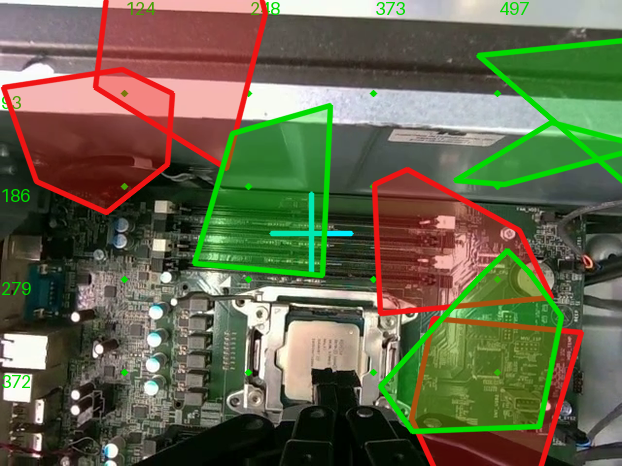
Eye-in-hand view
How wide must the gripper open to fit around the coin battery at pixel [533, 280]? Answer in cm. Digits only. 2.3
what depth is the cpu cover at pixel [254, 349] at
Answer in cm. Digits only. 21.0
